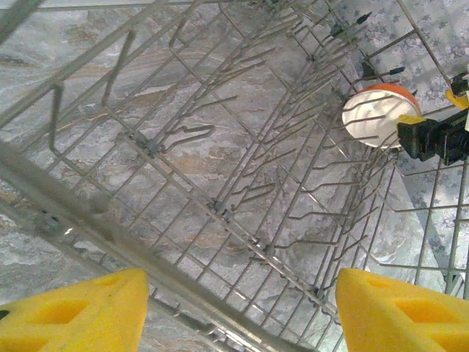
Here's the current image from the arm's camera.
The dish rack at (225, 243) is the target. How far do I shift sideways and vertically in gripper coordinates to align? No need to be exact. Left by 0.02 m, down by 0.16 m.
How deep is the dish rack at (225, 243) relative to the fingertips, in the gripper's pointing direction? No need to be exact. Around 0.22 m.
